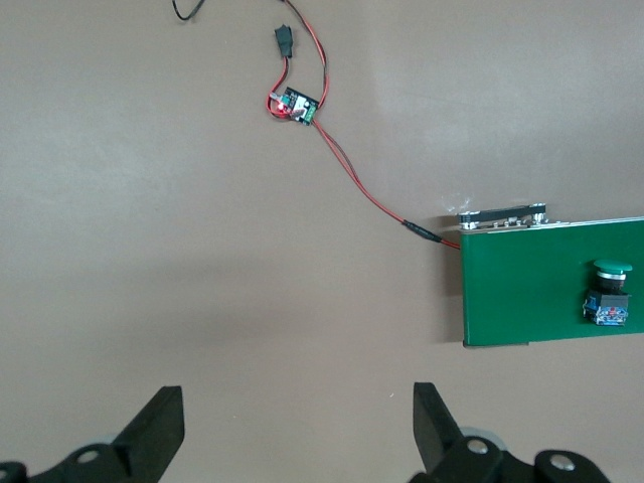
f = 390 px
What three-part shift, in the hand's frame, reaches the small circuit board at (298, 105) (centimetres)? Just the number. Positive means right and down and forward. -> -2.7, -22.0, +38.3
